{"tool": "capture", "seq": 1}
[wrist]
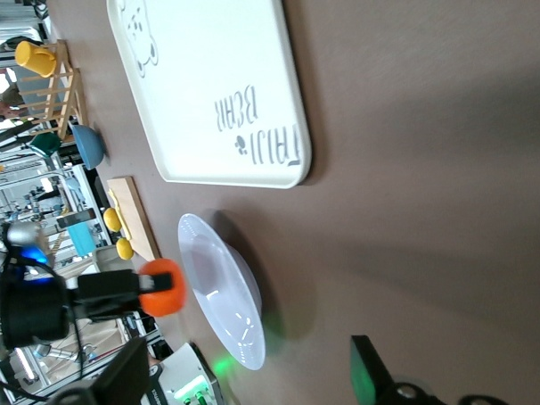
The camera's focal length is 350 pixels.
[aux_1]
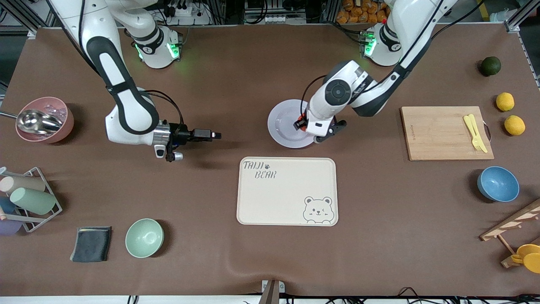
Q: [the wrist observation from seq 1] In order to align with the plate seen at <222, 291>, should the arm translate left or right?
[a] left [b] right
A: [a] left
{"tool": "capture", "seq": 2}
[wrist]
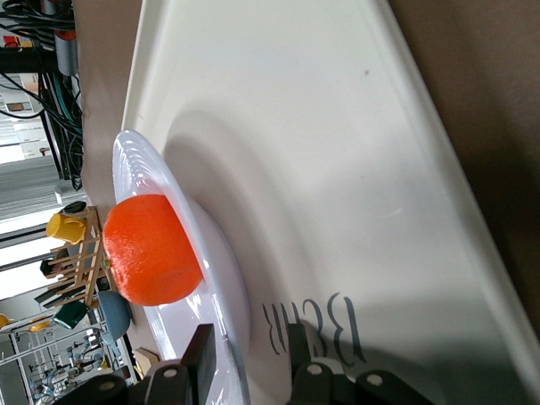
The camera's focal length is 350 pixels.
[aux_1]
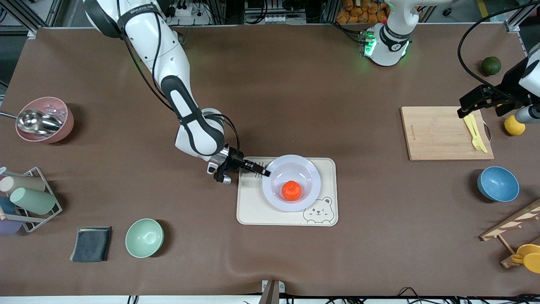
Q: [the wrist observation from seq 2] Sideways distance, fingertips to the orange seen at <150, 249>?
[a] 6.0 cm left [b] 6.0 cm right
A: [a] 6.0 cm left
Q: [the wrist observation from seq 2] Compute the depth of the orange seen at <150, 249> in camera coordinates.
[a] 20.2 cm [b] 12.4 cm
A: [a] 20.2 cm
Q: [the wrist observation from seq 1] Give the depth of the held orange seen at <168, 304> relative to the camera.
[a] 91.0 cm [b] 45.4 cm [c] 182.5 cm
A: [b] 45.4 cm
